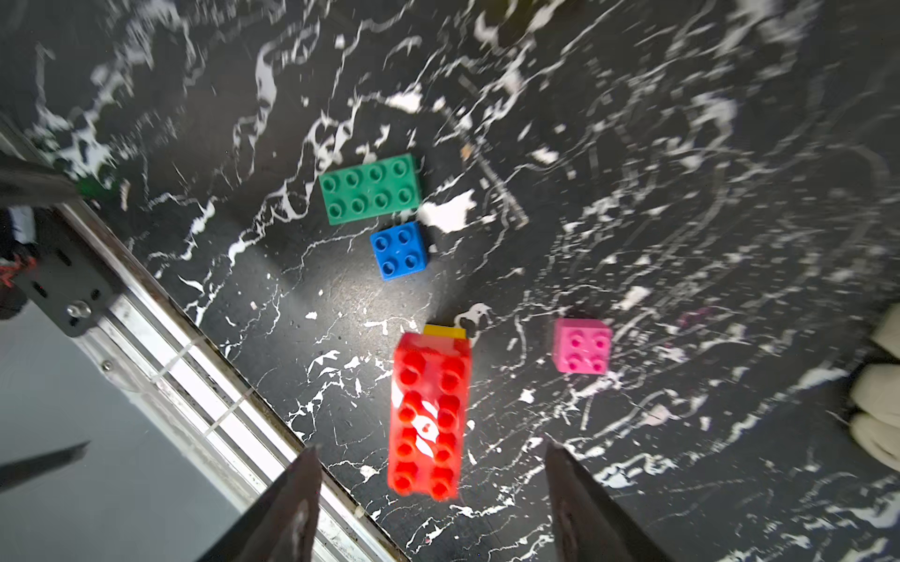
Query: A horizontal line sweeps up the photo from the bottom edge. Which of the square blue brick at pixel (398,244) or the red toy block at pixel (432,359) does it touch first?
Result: the red toy block
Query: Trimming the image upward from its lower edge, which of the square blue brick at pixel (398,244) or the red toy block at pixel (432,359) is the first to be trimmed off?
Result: the red toy block
